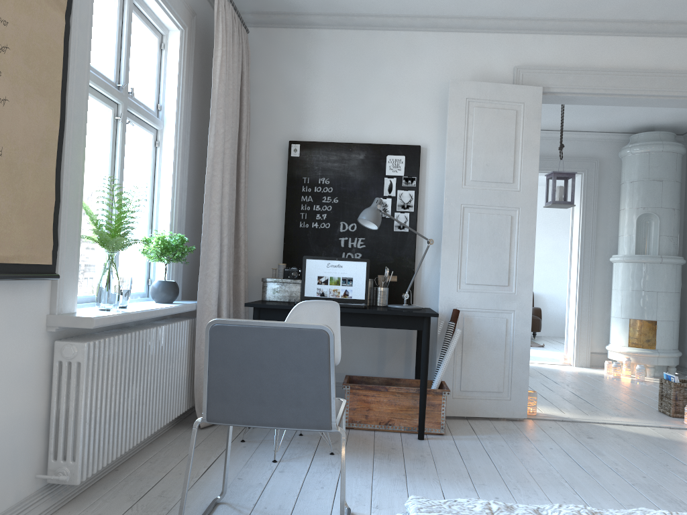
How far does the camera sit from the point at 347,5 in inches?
162

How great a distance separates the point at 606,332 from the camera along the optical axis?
23.4 feet

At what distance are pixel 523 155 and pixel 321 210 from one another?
57.8 inches

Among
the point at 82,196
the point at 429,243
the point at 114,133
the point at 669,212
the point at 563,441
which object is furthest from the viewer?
the point at 669,212

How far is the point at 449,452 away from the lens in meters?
3.30

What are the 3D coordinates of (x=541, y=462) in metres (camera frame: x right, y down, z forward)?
(1.07, 1.05, 3.22)

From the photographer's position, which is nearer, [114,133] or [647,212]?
[114,133]

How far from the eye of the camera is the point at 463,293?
4.11 m

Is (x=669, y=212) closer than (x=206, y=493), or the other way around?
(x=206, y=493)

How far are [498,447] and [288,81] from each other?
2.89 metres

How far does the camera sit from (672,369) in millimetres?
6599

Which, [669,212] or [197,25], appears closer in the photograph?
[197,25]

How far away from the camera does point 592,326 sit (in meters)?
7.16

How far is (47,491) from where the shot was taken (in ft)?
7.47

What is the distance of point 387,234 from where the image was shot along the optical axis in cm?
424

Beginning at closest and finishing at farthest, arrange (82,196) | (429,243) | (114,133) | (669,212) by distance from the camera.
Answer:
(82,196) → (114,133) → (429,243) → (669,212)

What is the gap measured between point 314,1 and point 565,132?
13.7 feet

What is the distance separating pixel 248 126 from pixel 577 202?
467 cm

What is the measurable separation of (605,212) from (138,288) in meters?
5.79

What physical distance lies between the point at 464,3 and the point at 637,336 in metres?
4.36

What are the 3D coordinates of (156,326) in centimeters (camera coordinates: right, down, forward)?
(-94, 29, 301)

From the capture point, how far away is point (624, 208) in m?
6.82

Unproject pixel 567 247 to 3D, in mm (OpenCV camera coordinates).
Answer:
(4167, -385, 11080)
